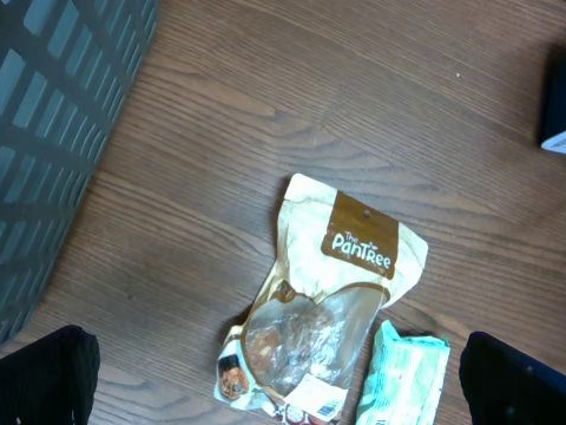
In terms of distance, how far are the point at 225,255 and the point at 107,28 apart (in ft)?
0.686

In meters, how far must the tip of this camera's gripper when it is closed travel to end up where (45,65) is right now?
0.177

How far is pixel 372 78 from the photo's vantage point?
15.54 inches

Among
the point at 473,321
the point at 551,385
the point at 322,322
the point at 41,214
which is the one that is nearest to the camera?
the point at 551,385

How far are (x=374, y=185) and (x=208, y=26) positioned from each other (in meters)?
0.227

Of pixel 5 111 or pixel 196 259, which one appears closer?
pixel 5 111

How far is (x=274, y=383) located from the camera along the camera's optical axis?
0.327m

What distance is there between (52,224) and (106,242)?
0.068 metres

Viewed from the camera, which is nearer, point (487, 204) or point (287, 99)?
point (287, 99)

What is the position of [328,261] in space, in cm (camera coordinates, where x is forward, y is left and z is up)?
(33.6, -4.0, -4.3)

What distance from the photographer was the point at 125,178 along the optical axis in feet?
1.161

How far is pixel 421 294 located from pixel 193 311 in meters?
0.228

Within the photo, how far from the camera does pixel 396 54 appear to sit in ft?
1.312

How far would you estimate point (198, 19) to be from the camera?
371 mm

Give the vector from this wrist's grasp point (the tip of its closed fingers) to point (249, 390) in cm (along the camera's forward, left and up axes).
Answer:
(23.6, 2.7, -12.0)

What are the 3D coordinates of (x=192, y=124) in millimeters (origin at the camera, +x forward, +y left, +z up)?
(365, 86, 84)

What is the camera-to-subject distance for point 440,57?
408 millimetres

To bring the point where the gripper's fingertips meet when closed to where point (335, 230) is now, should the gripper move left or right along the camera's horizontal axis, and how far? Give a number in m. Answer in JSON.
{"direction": "right", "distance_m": 0.048}

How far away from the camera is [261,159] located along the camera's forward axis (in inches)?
14.72

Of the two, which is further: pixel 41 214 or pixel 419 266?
pixel 419 266

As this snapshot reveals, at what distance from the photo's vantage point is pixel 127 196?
0.354 metres

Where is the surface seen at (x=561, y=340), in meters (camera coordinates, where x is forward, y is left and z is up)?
(0.414, -0.302, -0.139)

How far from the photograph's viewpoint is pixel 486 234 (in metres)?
0.406

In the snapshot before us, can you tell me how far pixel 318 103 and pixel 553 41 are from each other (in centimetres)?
28.2

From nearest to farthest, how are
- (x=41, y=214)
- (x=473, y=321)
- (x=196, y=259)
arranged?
(x=41, y=214)
(x=196, y=259)
(x=473, y=321)

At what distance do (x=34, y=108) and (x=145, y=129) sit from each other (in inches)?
6.73

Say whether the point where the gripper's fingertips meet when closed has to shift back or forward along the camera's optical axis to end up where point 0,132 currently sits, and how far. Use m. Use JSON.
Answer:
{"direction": "forward", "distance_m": 0.073}
